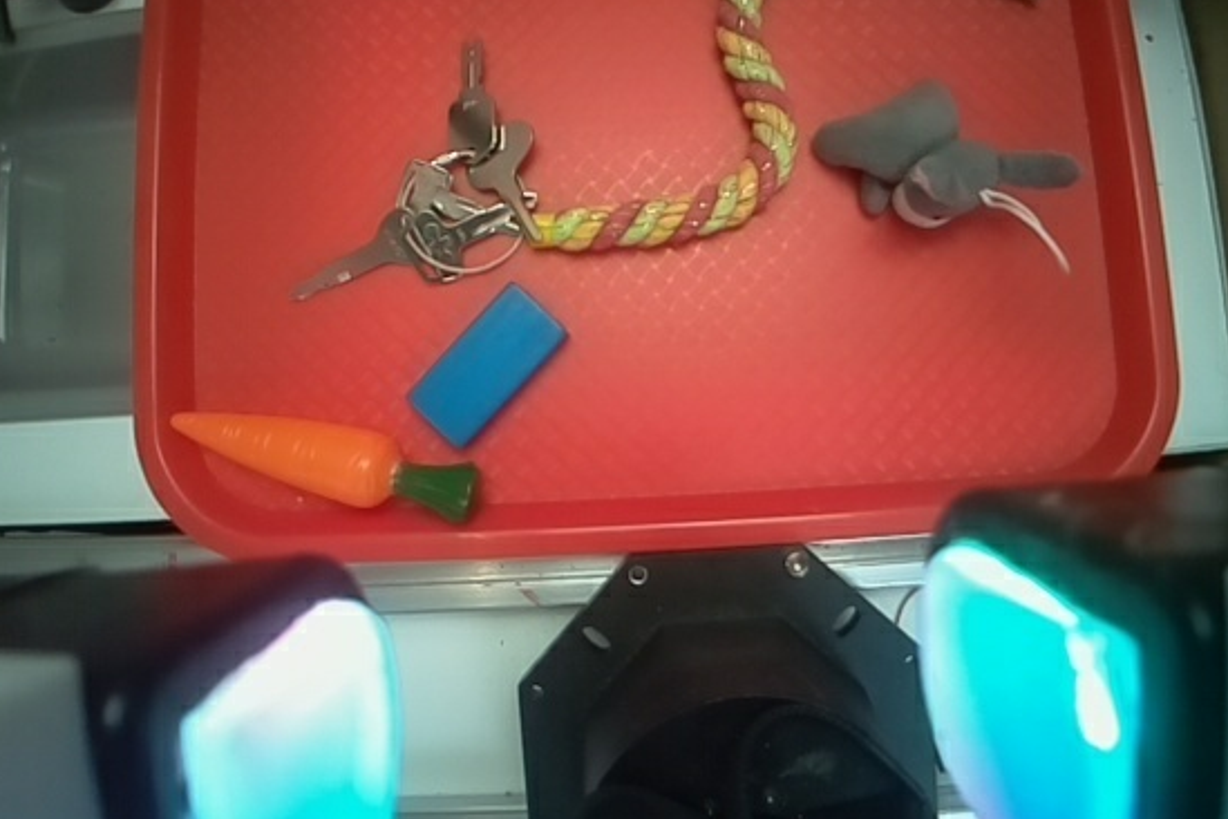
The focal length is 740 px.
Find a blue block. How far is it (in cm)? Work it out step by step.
Position in the image: (488, 365)
Edges: (433, 426), (542, 307)
Size in pixels = sqrt((542 - 433)^2 + (426 - 307)^2) = 161 px
Physical size: about 5.9 cm
Distance = focal length * physical size / size in pixels = 740 * 5.9 / 161 = 27.1 cm
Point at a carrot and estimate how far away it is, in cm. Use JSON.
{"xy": [320, 457], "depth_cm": 26.4}
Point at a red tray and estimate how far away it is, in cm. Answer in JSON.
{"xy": [656, 526], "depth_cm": 25.8}
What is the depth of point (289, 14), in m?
0.292
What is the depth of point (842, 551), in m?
0.271
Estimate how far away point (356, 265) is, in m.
0.283
